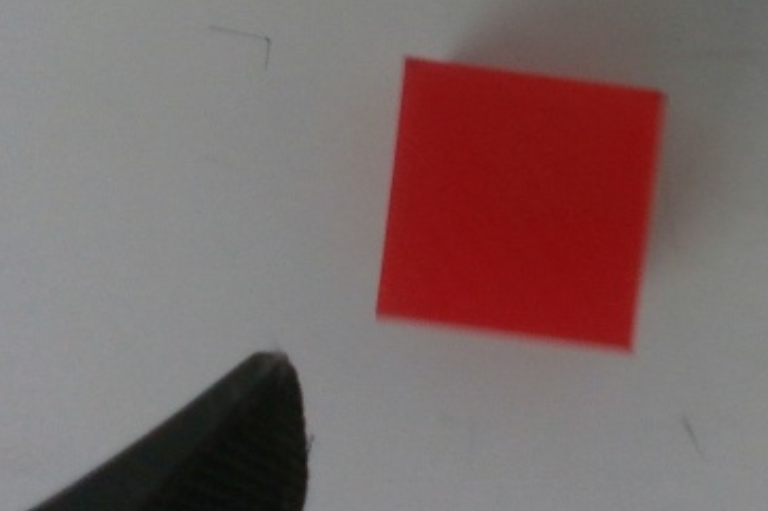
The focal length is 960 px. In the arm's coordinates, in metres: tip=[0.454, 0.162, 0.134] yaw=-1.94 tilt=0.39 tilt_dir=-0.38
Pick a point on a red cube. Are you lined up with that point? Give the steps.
Red cube: pixel (525, 147)
Going straight down, the gripper lands at: (571, 357)
Error right in the picture: about -0.008 m
Error up in the picture: about 0.040 m
Picture right, in the arm's axes = (cos(yaw), sin(yaw)) = (cos(-1.94), sin(-1.94)) = (-0.361, -0.933)
Picture up, in the arm's axes = (-sin(yaw), cos(yaw)) = (0.933, -0.361)
Move = error right * picture right + error up * picture up = -0.008 * (-0.361, -0.933) + 0.040 * (0.933, -0.361) = (0.040, -0.007) m
Goal = tip + move = (0.454, 0.162) + (0.040, -0.007) = (0.494, 0.155) m
Distance to move = sqrt(0.040^2 + (-0.007)^2) = 0.041 m
Lined up (within 0.02 m)? 0.041 >= 0.02, so no
